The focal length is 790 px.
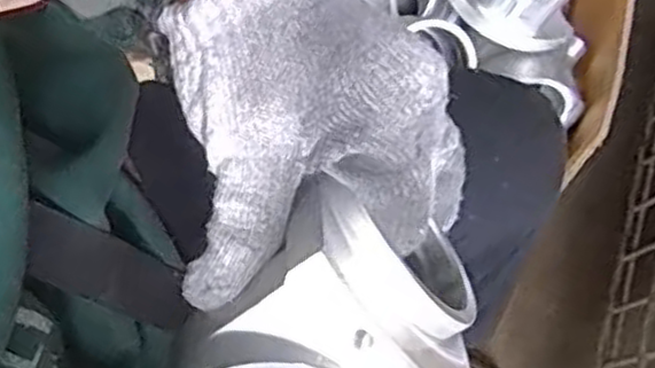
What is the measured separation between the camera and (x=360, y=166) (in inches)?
9.47

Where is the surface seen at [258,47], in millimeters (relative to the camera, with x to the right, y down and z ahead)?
(-21, -41, 241)

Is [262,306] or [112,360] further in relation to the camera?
[112,360]

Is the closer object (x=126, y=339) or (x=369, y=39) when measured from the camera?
(x=369, y=39)

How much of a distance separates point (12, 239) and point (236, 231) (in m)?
0.072

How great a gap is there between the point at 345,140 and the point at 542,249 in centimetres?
80.5

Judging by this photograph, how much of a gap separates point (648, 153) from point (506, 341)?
0.262 metres

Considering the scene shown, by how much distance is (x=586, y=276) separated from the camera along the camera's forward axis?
3.148 ft

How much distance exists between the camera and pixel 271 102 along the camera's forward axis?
9.43 inches

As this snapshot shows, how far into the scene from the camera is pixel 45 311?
324 millimetres

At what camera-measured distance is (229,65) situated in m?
0.243

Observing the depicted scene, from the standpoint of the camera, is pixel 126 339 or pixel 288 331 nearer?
pixel 288 331

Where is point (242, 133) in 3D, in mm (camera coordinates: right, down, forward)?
(-26, -15, 241)

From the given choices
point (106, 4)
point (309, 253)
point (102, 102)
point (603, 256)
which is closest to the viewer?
point (309, 253)

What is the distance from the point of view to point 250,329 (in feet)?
0.760

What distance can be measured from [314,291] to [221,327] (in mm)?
31

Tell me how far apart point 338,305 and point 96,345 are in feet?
0.528

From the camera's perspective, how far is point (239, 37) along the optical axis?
24.2 cm

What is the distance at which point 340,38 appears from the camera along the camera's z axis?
24.0 centimetres

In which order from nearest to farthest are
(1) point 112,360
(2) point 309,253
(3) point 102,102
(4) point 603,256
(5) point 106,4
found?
(2) point 309,253 → (5) point 106,4 → (1) point 112,360 → (3) point 102,102 → (4) point 603,256

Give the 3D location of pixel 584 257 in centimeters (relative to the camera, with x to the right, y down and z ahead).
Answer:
(28.7, 8.5, 97.2)

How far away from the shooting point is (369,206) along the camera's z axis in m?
0.243
